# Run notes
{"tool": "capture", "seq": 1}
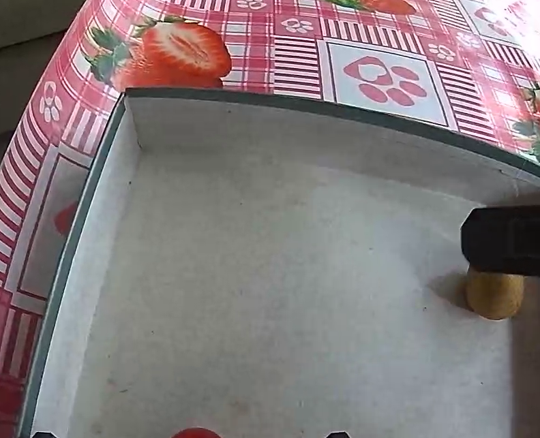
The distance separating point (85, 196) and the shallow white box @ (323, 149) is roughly 10 cm.
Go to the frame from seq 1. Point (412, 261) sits 17 cm from the camera.
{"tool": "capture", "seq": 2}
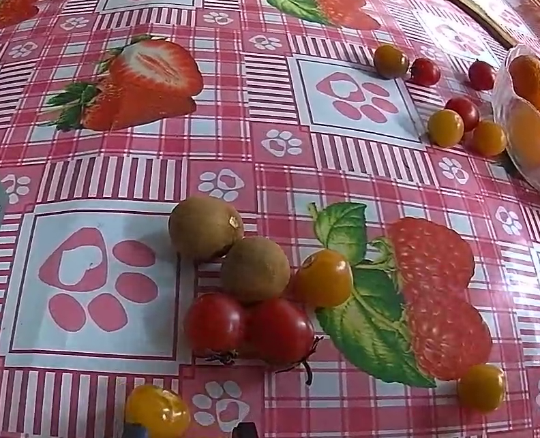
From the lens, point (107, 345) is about 14 cm away.
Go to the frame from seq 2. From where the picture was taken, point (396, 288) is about 17 cm away.
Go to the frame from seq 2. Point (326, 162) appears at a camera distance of 20 cm.
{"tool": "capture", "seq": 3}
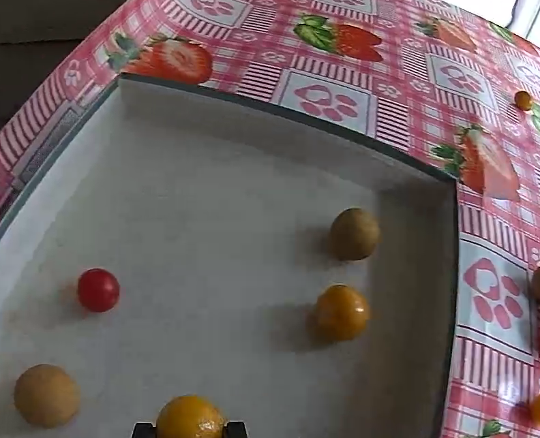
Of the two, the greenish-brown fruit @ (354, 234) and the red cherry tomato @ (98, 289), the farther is the greenish-brown fruit.
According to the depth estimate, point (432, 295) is 20 cm from the camera.
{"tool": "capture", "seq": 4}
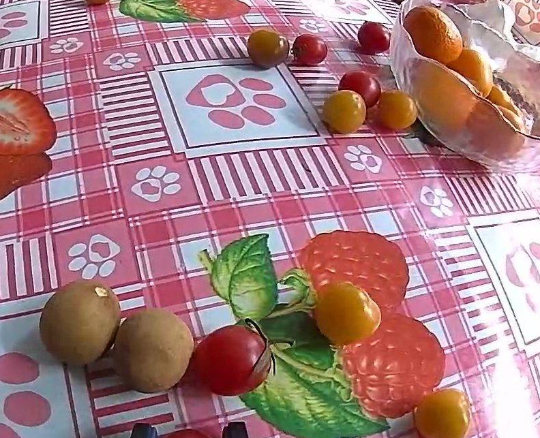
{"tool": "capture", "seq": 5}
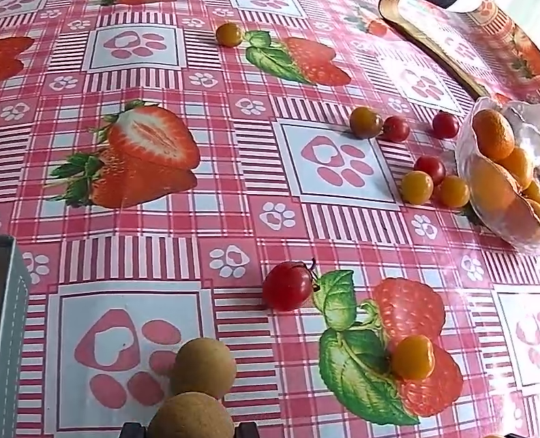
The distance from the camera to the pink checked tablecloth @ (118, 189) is 21 cm.
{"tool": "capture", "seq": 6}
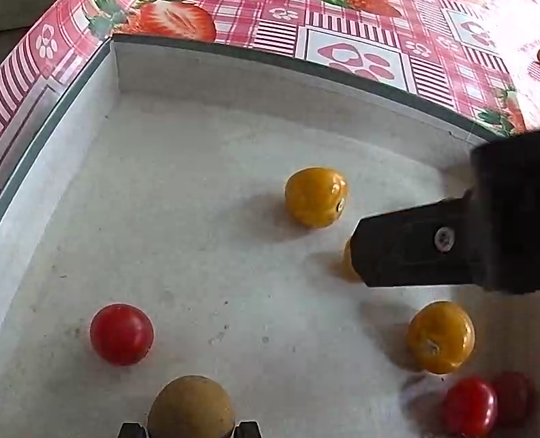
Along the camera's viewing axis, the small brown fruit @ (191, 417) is 10 cm out.
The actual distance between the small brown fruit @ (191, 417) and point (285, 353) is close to 5 cm.
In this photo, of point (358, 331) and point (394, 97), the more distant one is point (394, 97).
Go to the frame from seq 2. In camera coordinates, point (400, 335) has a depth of 16 cm.
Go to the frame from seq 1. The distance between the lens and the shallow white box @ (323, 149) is 18 cm.
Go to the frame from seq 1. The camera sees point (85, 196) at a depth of 13 cm.
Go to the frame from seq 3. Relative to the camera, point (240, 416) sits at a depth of 16 cm.
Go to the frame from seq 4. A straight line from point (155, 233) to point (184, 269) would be 2 cm long.
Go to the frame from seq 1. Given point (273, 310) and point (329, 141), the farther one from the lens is point (329, 141).
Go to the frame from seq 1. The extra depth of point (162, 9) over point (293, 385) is 11 cm.
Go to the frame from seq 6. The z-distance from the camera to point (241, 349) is 14 cm.
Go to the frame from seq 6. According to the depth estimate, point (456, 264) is 9 cm from the camera.
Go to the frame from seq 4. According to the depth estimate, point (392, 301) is 16 cm from the camera.
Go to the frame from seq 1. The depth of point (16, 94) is 71 cm.
